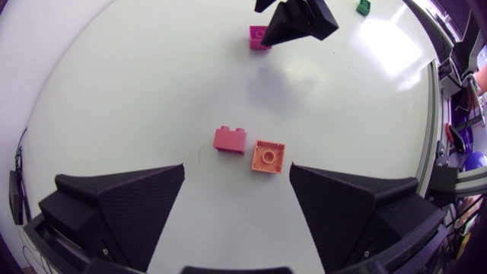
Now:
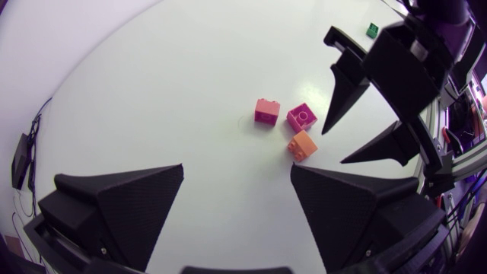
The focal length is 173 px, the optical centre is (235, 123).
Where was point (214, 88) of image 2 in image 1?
[166, 110]
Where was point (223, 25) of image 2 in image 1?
[177, 18]
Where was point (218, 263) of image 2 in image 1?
out of view
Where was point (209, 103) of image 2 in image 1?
[163, 131]
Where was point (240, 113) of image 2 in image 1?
[199, 141]
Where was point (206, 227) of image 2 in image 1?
[184, 266]
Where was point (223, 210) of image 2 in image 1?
[197, 252]
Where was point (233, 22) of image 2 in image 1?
[189, 12]
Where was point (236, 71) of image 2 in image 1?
[191, 83]
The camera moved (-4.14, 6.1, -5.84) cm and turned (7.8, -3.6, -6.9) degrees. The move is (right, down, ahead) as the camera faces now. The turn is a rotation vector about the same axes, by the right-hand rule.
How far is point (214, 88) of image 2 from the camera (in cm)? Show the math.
Match in image 1: (166, 110)
Lens distortion: small
Corrected for the turn = (166, 110) rotated by (-7.8, 3.6, 6.9) degrees = (179, 126)
Shift in y = 126 - 88 = 38 px
Pixels from centre = 126 - 123 = 3 px
Depth = (focal length · move down - pixels from centre · move ahead) / shift = (173 · 6.1 - 3 · (-5.84)) / 38 = (1055.3 - (-17.52)) / 38 = 1072.82 / 38 = 28.2 cm
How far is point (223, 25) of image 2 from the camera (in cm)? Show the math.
Match in image 1: (177, 18)
Lens distortion: too large to triangulate
Estimated depth ≈ 35.8 cm
